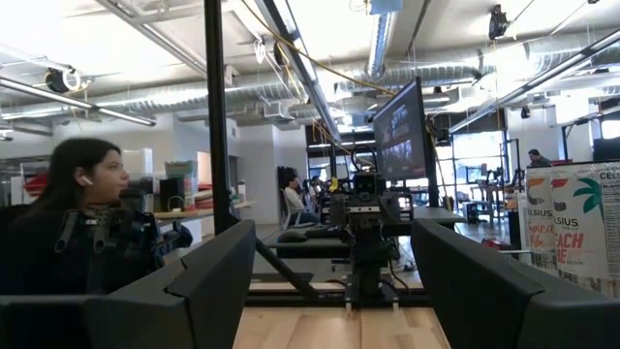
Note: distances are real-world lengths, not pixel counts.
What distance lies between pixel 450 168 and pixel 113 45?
5.06m

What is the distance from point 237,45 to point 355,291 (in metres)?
3.77

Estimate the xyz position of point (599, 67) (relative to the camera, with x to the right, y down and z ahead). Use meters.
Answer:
(3.510, -1.315, 3.769)

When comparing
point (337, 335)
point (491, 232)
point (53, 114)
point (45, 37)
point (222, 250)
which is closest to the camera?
point (222, 250)

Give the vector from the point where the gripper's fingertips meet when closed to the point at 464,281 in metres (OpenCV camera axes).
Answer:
(0.028, 0.007, -0.032)

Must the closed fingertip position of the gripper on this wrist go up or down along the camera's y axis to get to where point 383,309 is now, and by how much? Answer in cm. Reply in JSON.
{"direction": "down", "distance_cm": 28.8}

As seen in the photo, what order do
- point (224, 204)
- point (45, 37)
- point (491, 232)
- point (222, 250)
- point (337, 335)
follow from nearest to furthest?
point (222, 250)
point (337, 335)
point (224, 204)
point (45, 37)
point (491, 232)

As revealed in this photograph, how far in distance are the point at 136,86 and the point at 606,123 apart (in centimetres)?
695.0

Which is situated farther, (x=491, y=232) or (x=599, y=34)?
(x=491, y=232)

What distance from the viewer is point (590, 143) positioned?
4637 mm

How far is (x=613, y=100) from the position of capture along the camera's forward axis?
458.8 cm

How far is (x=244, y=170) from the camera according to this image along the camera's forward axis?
18.741 feet

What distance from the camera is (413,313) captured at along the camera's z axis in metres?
0.69

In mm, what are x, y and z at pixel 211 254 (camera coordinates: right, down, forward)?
(-24, 19, 77)

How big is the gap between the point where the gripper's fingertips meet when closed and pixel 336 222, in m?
0.49

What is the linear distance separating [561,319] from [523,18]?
14.533ft

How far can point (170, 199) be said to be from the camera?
2.50 meters

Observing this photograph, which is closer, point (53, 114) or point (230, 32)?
point (230, 32)

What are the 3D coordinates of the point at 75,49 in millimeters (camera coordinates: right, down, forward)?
(-2777, -1511, 3726)

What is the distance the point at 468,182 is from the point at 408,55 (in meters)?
2.33

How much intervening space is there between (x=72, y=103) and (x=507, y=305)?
5.53 m

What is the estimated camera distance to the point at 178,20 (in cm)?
335.6

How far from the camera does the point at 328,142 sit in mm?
5416

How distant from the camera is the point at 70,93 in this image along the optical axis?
4.54 meters

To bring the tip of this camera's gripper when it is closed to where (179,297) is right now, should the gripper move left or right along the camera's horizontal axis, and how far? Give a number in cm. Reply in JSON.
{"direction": "left", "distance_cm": 3.4}

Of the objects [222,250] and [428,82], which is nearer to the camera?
[222,250]

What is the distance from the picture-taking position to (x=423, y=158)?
45.79 inches
